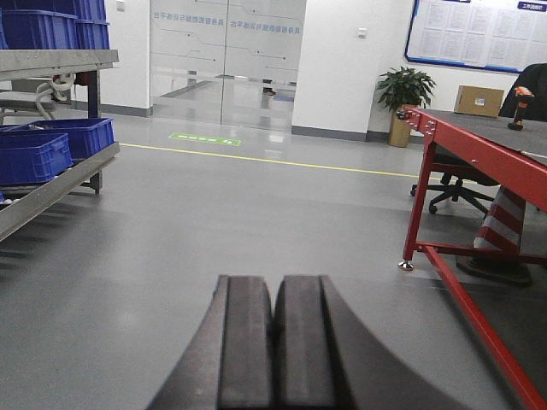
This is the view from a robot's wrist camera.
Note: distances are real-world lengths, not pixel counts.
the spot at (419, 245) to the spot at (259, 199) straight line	1.2 m
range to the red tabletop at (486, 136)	1.6 m
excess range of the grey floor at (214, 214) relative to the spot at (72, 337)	1.1 m
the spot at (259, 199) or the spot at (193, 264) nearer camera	The spot at (193, 264)
